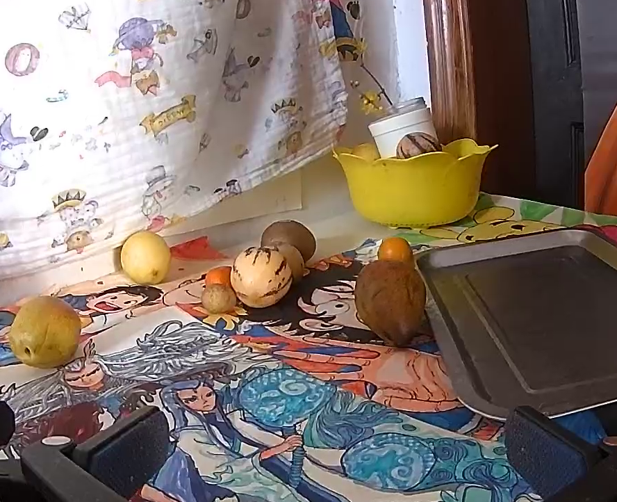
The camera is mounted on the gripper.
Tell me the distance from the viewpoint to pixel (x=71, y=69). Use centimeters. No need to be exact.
roughly 46 centimeters
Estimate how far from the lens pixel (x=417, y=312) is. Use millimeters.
roughly 351 millimeters
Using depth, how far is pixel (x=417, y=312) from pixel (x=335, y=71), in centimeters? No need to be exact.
roughly 46 centimeters
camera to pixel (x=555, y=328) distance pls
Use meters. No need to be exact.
roughly 0.34 meters
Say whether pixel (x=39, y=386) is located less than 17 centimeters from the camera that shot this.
nope
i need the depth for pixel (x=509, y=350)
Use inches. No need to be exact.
roughly 13 inches
